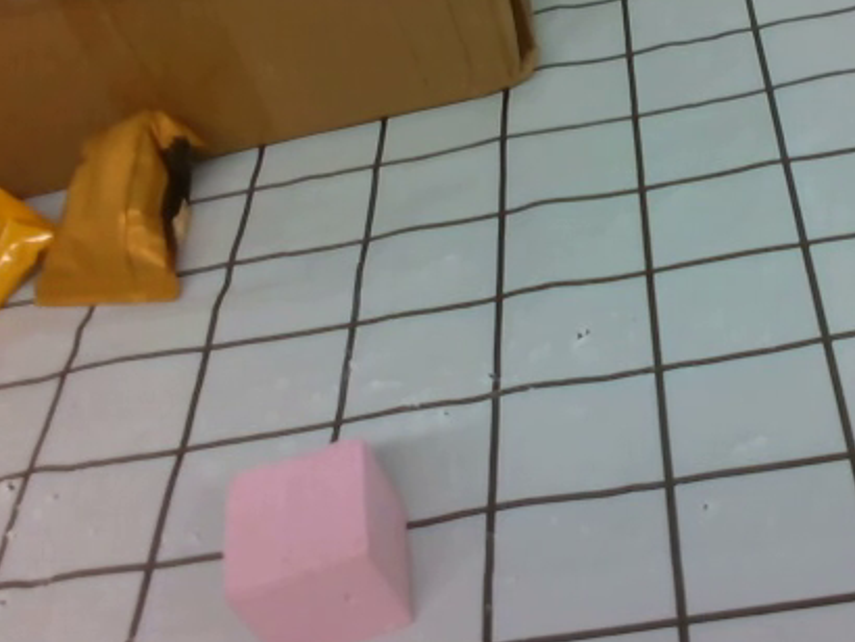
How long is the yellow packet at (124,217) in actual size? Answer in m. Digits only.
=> 0.067
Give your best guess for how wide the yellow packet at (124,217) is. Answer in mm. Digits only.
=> 45
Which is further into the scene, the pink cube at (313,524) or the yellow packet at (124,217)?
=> yellow packet
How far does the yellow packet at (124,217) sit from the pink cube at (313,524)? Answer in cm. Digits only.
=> 15.9
